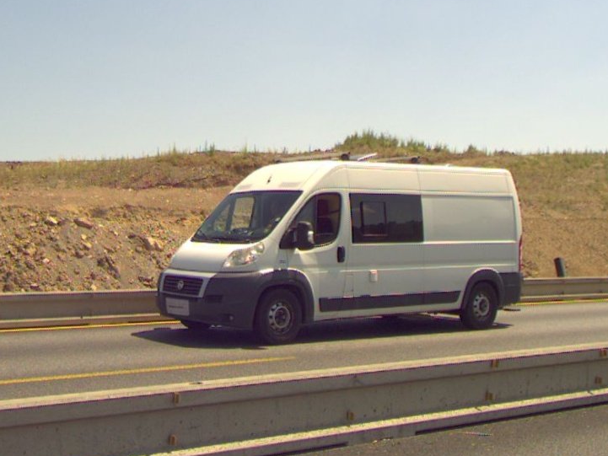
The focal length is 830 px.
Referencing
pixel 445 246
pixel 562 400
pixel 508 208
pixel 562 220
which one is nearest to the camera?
pixel 562 400

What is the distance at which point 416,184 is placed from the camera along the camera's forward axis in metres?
12.8

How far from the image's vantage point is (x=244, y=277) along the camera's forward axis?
1111 centimetres

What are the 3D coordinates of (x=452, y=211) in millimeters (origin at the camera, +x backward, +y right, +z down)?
(-13308, 2182, -234)

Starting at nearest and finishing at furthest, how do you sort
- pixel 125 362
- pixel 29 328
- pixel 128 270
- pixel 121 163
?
pixel 125 362 → pixel 29 328 → pixel 128 270 → pixel 121 163

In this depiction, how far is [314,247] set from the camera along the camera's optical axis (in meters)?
11.5

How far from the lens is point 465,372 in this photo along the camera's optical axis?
6.96m

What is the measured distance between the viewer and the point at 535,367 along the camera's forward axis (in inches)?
298

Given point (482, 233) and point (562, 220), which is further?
point (562, 220)

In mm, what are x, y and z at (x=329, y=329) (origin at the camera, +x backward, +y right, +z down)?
(-11842, 312, 1366)

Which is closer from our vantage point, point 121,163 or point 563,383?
point 563,383

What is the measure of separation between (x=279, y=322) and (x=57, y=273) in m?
6.21

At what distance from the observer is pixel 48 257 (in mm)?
16948

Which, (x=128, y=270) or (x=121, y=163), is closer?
(x=128, y=270)

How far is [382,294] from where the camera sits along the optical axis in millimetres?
12319

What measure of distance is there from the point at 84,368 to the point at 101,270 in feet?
31.6

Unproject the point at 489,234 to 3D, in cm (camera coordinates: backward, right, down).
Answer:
(-1386, 282, 10)

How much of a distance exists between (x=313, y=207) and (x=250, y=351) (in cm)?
395

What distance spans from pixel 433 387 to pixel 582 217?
224 feet

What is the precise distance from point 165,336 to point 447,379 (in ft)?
15.4

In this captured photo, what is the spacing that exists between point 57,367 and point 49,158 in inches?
2470

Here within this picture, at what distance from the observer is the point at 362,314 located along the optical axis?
14.1 m

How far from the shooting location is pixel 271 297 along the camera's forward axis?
36.3 feet
